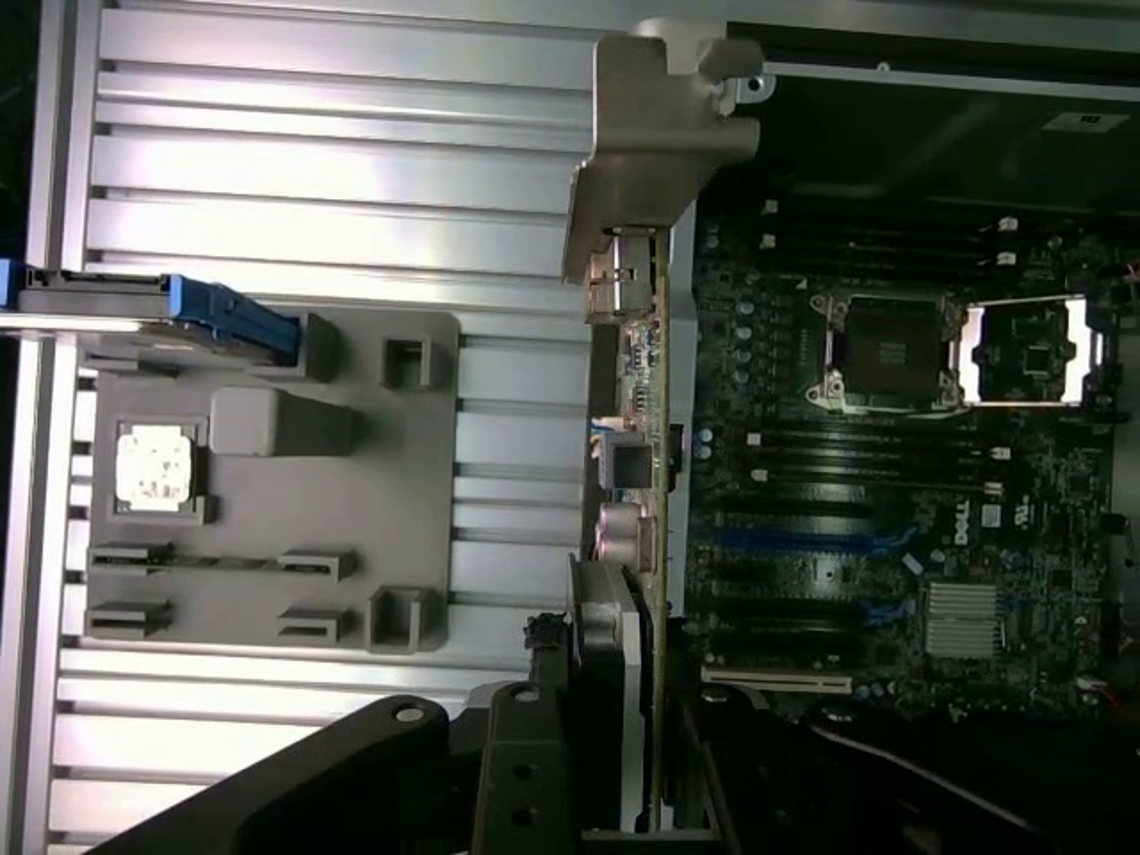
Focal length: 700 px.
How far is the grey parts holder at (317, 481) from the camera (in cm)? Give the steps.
Physical size ≈ 21.6 cm
Opposite edges: (95, 468), (450, 484)
Size in the image = √((450 − 95)² + (484 − 468)²) = 355 px
Depth = focal length × physical size / size in the image = 700 × 21.6 / 355 = 42.6 cm
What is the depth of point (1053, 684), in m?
0.422
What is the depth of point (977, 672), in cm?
42.0
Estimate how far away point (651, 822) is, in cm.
12.3
